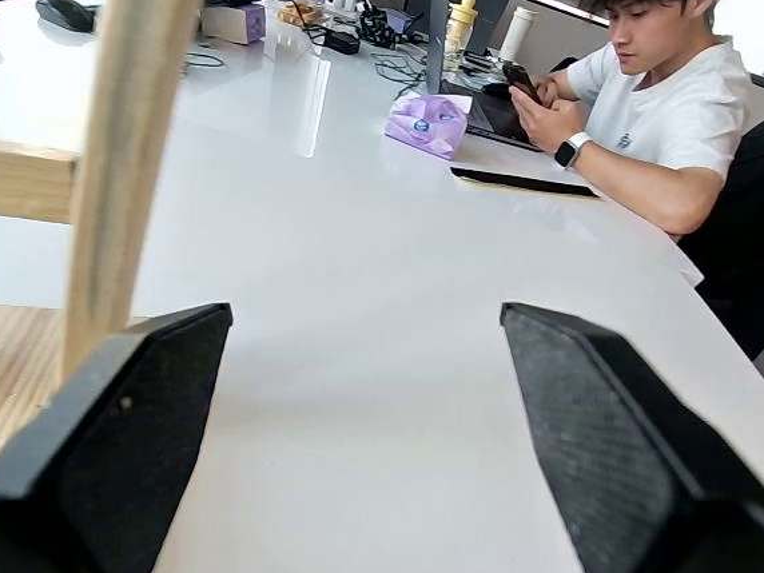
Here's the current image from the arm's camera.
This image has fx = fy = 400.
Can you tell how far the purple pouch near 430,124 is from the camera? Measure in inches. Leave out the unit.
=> 23.3
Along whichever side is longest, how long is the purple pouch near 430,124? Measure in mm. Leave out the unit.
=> 107
